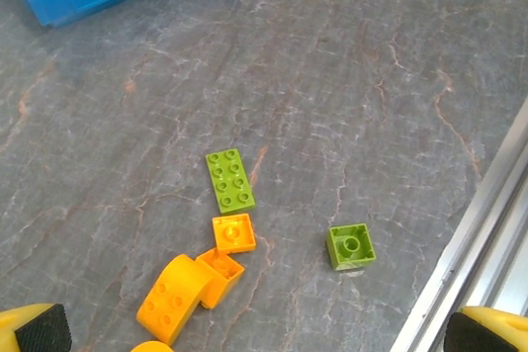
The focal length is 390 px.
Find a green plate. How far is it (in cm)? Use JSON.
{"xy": [229, 181], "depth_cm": 36.1}
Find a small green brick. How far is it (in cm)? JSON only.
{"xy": [351, 246], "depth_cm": 32.9}
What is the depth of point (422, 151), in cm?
39.6
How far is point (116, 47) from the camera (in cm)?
45.9
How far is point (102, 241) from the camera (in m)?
0.339
